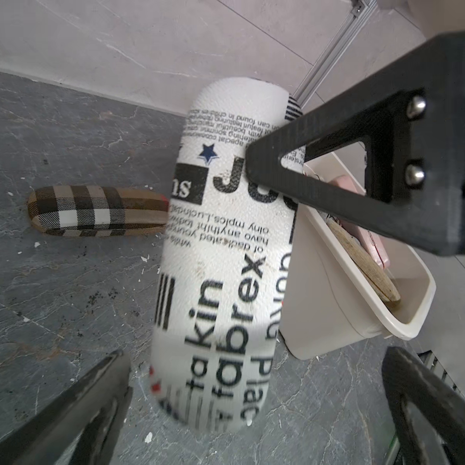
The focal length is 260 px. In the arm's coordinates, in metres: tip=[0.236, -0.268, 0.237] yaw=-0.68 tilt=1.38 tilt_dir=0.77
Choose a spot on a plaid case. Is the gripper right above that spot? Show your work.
Plaid case: at (69, 210)
Spot straight below the gripper: (222, 394)
Offset right in the image ≈ -0.133 m
Offset up in the image ≈ 0.185 m
Image right, in the arm's axes = (cos(yaw), sin(yaw)) = (cos(-0.68), sin(-0.68)) = (0.778, -0.629)
Image up, in the arm's axes = (-sin(yaw), cos(yaw)) = (0.629, 0.778)
Move = offset right * image right + offset up * image up = -0.133 * (0.778, -0.629) + 0.185 * (0.629, 0.778) = (0.013, 0.228) m
Target = tip + move = (0.236, -0.268) + (0.013, 0.228) = (0.249, -0.040) m
Length of the move = sqrt(0.013^2 + 0.228^2) = 0.228 m
Lined up (within 0.02 m)? 0.228 >= 0.02, so no
